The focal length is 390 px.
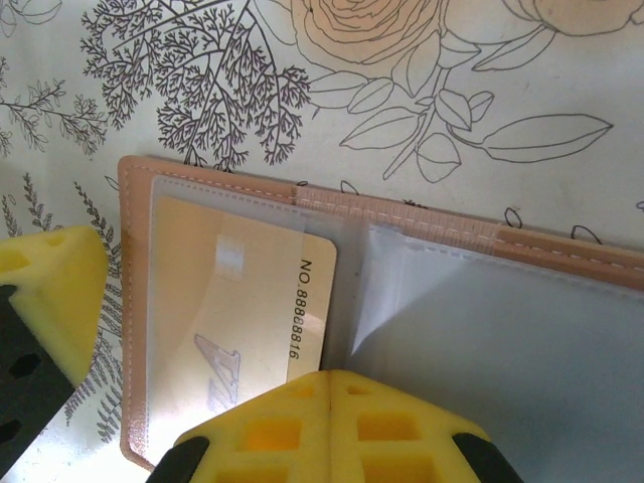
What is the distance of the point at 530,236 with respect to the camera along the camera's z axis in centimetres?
7.4

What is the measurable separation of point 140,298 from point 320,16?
9.8 centimetres

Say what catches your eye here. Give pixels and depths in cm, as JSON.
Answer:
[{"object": "opened card holder", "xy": [503, 342], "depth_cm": 8.0}]

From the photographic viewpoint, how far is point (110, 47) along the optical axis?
11.4 cm

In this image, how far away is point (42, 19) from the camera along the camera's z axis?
12.5 centimetres

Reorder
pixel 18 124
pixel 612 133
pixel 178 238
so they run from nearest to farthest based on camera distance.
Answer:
1. pixel 612 133
2. pixel 178 238
3. pixel 18 124

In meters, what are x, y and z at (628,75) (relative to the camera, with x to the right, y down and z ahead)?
(0.051, -0.028, 0.065)

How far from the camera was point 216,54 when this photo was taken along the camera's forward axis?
9.9cm

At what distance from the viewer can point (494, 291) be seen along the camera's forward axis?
0.079 m

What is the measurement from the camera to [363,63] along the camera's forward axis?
0.273ft

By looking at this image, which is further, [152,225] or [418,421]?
[152,225]

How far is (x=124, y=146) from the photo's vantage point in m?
0.119

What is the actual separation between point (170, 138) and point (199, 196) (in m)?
0.020

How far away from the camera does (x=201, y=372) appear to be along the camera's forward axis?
0.118 m

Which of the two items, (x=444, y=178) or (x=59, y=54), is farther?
(x=59, y=54)

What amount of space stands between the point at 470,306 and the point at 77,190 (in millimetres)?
128

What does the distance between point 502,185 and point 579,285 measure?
23 millimetres

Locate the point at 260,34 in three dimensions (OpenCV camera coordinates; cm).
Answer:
(-1.5, -4.9, 9.3)
